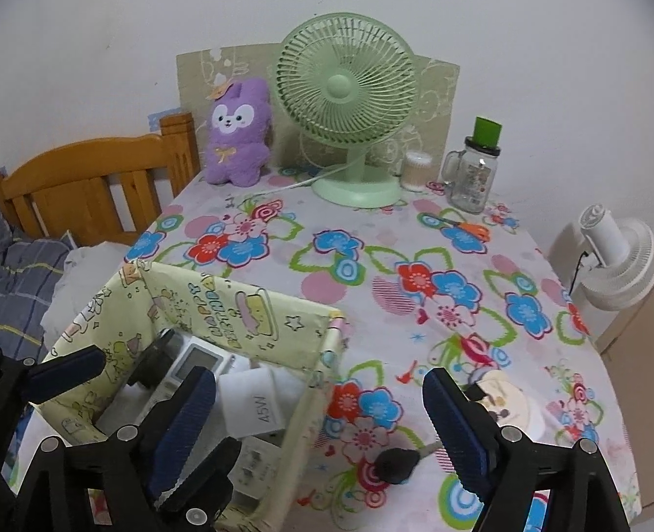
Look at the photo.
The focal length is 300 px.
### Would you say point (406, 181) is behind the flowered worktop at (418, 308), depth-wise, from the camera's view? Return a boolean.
true

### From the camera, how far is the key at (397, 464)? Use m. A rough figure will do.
0.20m

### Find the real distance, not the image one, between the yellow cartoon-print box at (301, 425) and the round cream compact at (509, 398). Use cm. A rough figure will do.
20cm

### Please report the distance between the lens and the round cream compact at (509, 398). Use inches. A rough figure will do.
9in

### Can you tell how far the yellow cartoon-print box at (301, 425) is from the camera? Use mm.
139mm

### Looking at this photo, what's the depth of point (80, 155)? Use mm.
556mm

